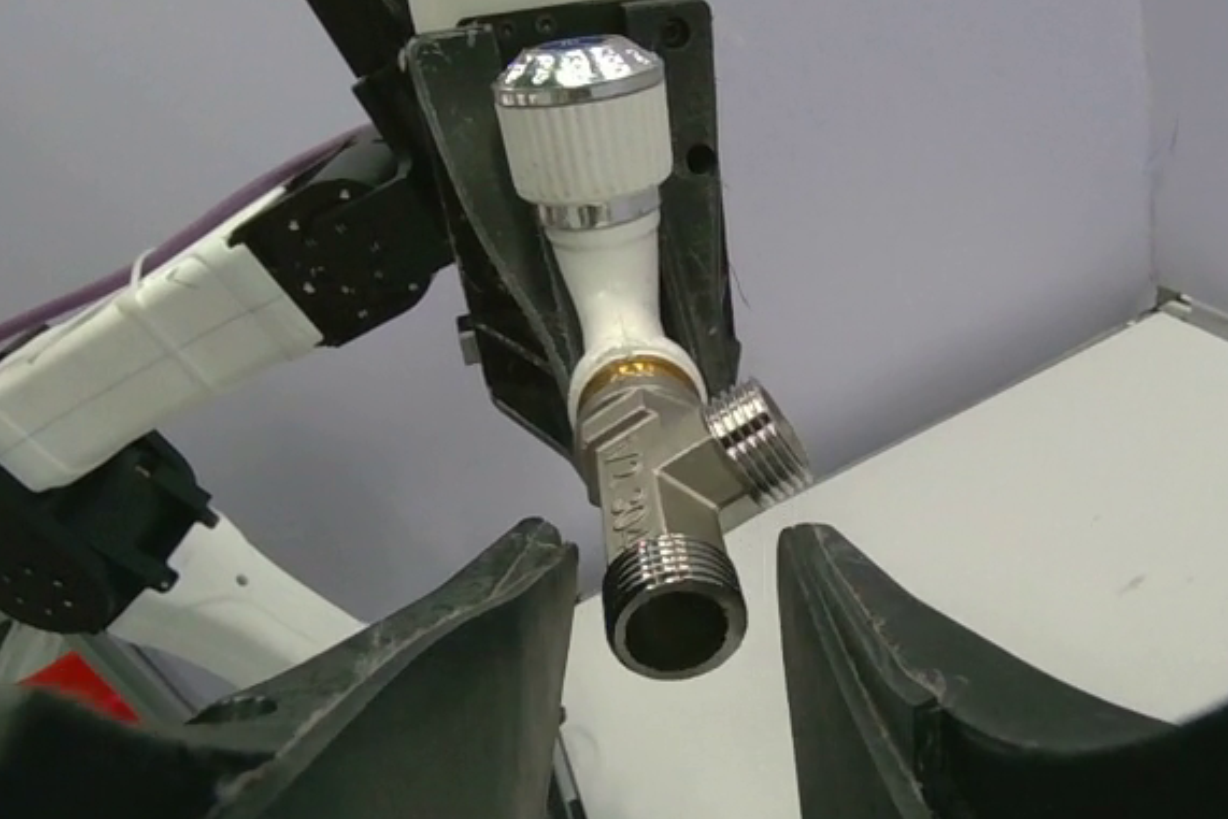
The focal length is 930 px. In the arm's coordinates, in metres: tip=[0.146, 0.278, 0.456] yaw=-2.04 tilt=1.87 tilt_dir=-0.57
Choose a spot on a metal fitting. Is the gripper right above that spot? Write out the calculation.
Metal fitting: pixel (667, 476)
Going straight down, the gripper lands: below the picture
Error right in the picture ≈ 0.004 m
Error up in the picture ≈ 0.000 m
Picture right, in the arm's axes = (cos(yaw), sin(yaw)) = (cos(-2.04), sin(-2.04)) = (-0.452, -0.892)
Picture up, in the arm's axes = (-sin(yaw), cos(yaw)) = (0.892, -0.452)
Move = error right × picture right + error up × picture up = 0.004 × (-0.452, -0.892) + 0.000 × (0.892, -0.452) = (-0.002, -0.004) m
New position = tip + move = (0.146, 0.278) + (-0.002, -0.004) = (0.144, 0.274) m
Length of the move = √((-0.002)² + (-0.004)²) = 0.004 m
Lined up (within 0.02 m)? 0.004 < 0.02, so yes
